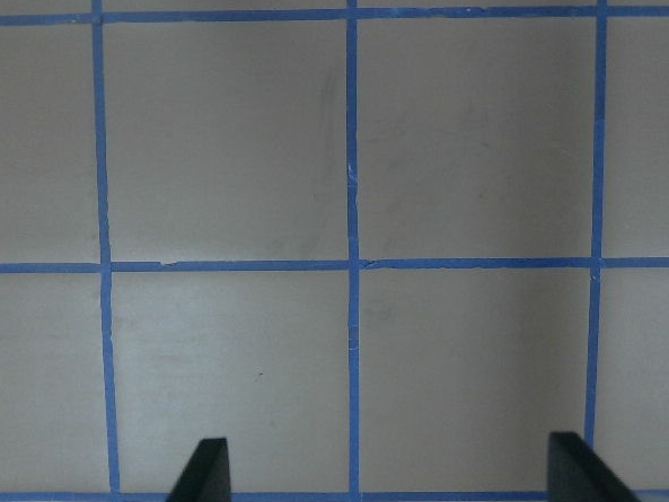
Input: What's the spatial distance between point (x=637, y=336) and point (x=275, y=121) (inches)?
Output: About 16.5 in
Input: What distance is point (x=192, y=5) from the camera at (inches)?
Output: About 20.0 in
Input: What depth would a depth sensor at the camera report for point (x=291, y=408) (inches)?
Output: About 21.0 in
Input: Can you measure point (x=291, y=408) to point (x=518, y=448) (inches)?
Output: About 9.2 in
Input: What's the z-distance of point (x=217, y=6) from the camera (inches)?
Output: About 20.0 in
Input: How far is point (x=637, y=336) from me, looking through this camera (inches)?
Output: About 20.3 in
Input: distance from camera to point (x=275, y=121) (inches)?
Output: About 20.2 in
